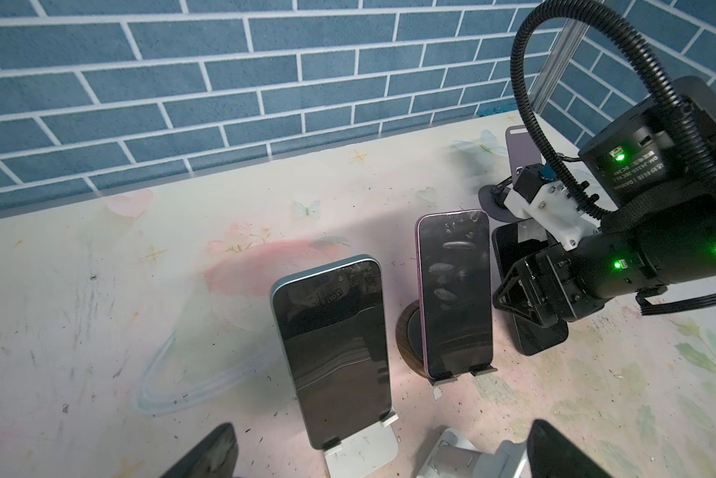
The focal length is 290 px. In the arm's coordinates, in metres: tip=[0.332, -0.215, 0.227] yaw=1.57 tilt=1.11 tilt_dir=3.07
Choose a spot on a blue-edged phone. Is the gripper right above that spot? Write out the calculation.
Blue-edged phone: pixel (334, 349)
Spot straight below the gripper: (347, 467)
Offset right in the image ≈ -0.018 m
Offset up in the image ≈ 0.055 m
Image right, in the arm's axes = (cos(yaw), sin(yaw)) = (cos(1.57), sin(1.57)) = (0.001, 1.000)
Image up, in the arm's axes = (-sin(yaw), cos(yaw)) = (-1.000, 0.001)
Move = offset right · image right + offset up · image up = -0.018 · (0.001, 1.000) + 0.055 · (-1.000, 0.001) = (-0.055, -0.018) m
Target = tip + move = (0.332, -0.215) + (-0.055, -0.018) = (0.277, -0.233) m
Distance to move = √((-0.055)² + (-0.018)²) = 0.058 m
Lined up (within 0.02 m)? 0.058 ≥ 0.02, so no
